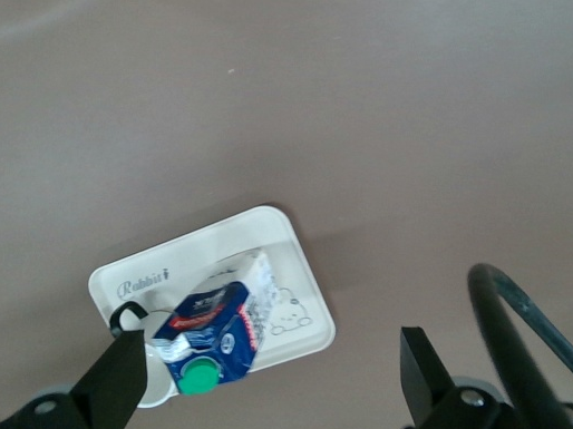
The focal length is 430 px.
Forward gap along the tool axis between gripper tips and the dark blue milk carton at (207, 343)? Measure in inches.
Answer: 8.2in.
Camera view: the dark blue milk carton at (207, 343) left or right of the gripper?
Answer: Left.
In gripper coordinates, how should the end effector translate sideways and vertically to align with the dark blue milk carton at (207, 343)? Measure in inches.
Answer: 2.8in to the left and 4.4in down.
